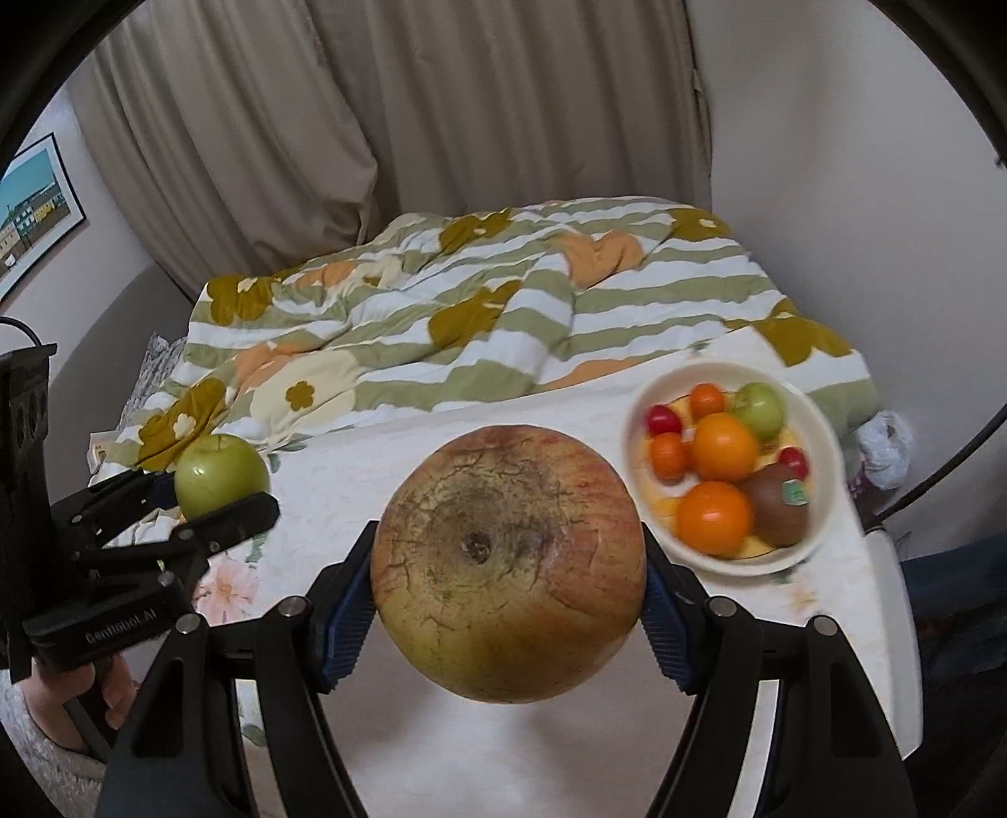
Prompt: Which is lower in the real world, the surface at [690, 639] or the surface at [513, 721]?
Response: It's the surface at [513, 721].

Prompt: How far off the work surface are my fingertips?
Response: The tips are 0.159 m up.

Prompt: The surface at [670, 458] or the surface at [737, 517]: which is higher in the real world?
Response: The surface at [737, 517] is higher.

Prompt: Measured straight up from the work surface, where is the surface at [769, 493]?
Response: Its height is 0.046 m.

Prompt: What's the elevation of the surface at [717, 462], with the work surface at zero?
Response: Its height is 0.050 m.

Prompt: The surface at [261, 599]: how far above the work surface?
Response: It's 0.000 m up.

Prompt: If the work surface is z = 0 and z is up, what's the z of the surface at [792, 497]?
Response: It's 0.048 m up.

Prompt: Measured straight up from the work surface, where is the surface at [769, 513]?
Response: It's 0.041 m up.

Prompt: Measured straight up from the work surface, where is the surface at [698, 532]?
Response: Its height is 0.045 m.

